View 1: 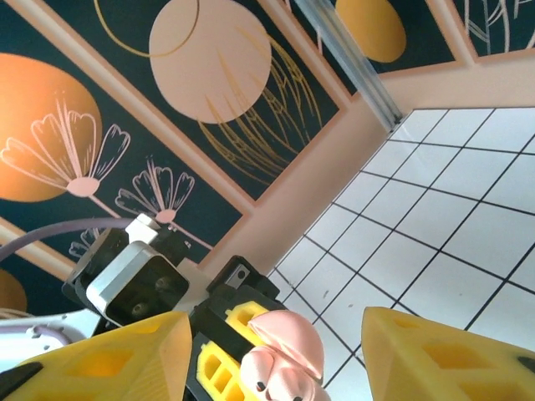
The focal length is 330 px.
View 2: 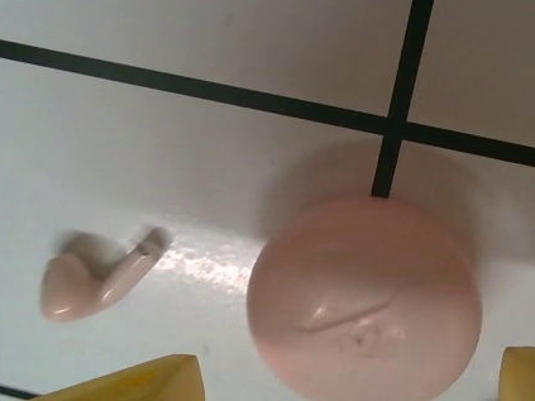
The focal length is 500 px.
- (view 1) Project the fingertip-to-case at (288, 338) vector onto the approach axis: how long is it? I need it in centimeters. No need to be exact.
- 3 cm
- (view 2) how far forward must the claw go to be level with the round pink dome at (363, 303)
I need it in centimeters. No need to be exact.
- 1 cm
